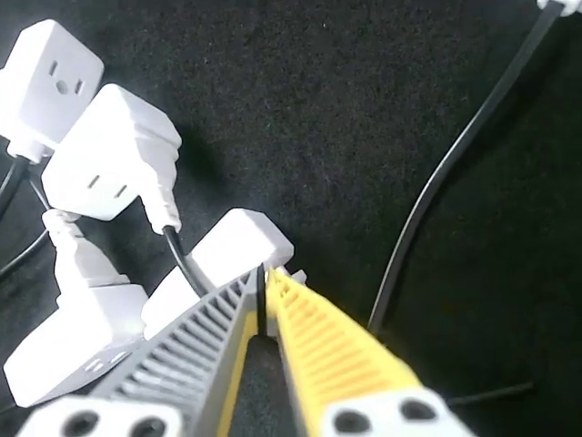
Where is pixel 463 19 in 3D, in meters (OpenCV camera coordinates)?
(0.066, -0.070, 0.149)

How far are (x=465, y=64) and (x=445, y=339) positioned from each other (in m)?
0.094

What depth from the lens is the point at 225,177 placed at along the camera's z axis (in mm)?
162

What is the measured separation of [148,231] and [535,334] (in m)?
0.140

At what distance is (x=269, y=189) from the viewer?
15.7cm

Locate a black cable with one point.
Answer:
[447,163]

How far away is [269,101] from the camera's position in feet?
0.535

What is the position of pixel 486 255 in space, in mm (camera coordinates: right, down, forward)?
(66, 14, 134)

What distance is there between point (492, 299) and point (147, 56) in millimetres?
165

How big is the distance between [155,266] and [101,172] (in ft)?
0.134

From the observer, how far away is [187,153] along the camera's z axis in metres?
0.168

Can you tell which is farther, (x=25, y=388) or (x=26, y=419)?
(x=26, y=419)

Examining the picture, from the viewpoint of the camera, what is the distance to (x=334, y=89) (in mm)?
157

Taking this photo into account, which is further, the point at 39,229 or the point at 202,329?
the point at 39,229

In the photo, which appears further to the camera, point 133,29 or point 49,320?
point 133,29

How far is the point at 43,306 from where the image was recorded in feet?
0.569

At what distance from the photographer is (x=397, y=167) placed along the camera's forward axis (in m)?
0.146

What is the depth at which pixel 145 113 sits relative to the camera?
0.153 metres
